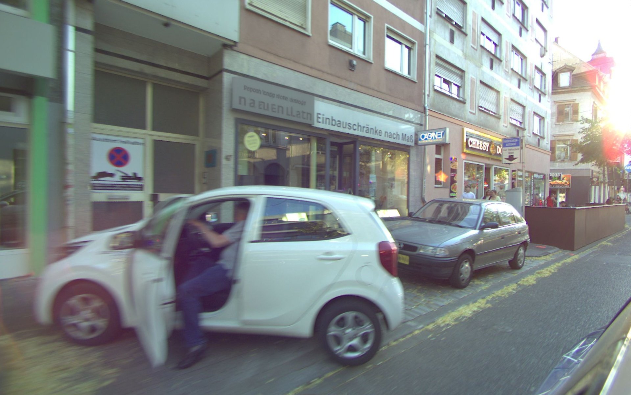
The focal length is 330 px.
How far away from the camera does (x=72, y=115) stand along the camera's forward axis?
16.5 feet

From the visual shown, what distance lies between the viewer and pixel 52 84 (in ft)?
14.0

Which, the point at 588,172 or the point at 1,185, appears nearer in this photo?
the point at 1,185

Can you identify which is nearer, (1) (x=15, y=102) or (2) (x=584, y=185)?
(1) (x=15, y=102)

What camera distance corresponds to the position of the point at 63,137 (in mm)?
5041

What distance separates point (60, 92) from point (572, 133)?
137 feet

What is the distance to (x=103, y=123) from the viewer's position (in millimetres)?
6289

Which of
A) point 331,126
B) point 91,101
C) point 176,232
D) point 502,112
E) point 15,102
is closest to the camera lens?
point 176,232

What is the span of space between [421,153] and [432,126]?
1245 mm

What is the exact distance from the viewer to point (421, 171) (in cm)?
1177

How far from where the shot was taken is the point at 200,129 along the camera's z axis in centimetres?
756

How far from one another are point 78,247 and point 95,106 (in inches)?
168

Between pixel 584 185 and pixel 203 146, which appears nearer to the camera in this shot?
pixel 203 146

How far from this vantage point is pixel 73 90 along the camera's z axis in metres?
5.14

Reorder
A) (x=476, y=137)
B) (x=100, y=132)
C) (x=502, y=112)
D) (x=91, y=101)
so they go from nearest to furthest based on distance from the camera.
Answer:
(x=91, y=101)
(x=100, y=132)
(x=476, y=137)
(x=502, y=112)

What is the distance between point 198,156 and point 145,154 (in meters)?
1.15

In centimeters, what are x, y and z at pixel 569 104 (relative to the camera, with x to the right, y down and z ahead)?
(2870, -951, 3623)

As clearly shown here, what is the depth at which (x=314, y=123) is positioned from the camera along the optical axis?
820cm

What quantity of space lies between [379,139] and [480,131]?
7.33m

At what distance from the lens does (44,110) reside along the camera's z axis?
4878 mm

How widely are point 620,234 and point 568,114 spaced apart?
30.2 m

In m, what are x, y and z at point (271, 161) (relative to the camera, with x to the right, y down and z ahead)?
(-3.68, -2.92, 30.50)

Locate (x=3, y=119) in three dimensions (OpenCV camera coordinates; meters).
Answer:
(-4.34, -1.00, 4.60)
